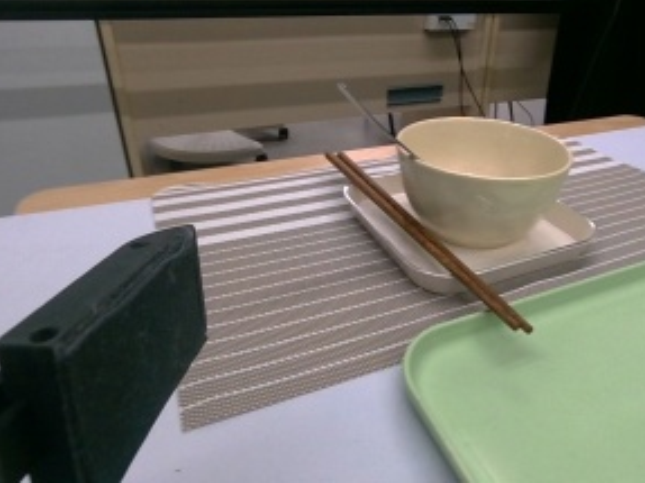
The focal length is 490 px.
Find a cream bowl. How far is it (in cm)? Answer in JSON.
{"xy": [493, 151], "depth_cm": 38.8}
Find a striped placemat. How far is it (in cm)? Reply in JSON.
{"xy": [318, 311], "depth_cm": 27.7}
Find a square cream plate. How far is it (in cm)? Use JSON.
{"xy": [556, 228], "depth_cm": 36.9}
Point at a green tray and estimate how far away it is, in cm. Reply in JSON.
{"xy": [574, 403], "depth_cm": 22.2}
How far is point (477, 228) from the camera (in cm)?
31.3
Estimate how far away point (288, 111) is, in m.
1.483
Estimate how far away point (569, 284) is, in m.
0.284
